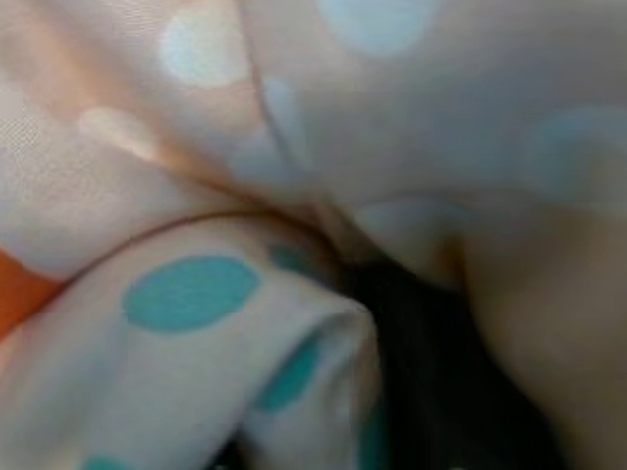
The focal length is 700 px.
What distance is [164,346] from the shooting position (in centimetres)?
6.1

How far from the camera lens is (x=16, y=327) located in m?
0.07

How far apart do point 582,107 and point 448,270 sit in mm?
21

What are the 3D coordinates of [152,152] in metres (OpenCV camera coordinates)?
(-0.016, -0.008, 0.070)

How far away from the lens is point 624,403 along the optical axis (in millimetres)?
65

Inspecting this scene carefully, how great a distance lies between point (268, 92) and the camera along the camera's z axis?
6.5 centimetres

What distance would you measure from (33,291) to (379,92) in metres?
0.04

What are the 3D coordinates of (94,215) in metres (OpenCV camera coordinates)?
(-0.023, -0.002, 0.070)

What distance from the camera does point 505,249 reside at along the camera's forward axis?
2.60 inches

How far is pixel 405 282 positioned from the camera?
0.07 m

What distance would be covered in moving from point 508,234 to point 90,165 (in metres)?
0.04

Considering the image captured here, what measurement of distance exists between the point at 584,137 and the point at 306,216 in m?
0.03

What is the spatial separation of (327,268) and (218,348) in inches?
0.62

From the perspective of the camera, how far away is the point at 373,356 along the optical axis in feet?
0.22

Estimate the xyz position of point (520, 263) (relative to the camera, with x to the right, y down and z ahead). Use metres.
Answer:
(0.019, 0.002, 0.066)

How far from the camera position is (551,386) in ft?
0.22

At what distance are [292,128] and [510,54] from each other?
0.067 feet

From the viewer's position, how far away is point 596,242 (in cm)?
6.2
